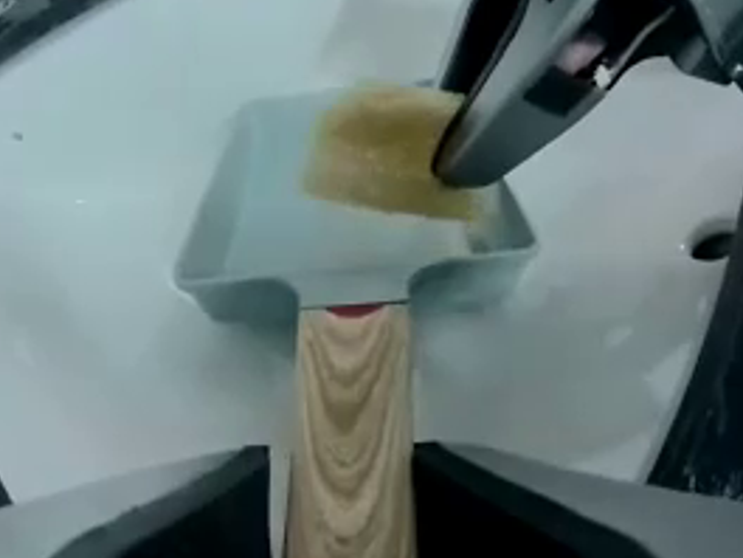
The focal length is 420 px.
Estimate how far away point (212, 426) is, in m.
0.158
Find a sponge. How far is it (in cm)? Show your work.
Pixel: (372, 147)
Opposite edges: (390, 212), (406, 89)
Apparent span = √((406 − 390)² + (212 − 89)²) = 124 px
True span ≈ 5.2 cm
Depth = focal length × true span / apparent span = 420 × 5.2 / 124 = 17.6 cm
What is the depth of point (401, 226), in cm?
24.1
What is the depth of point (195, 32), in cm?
26.0
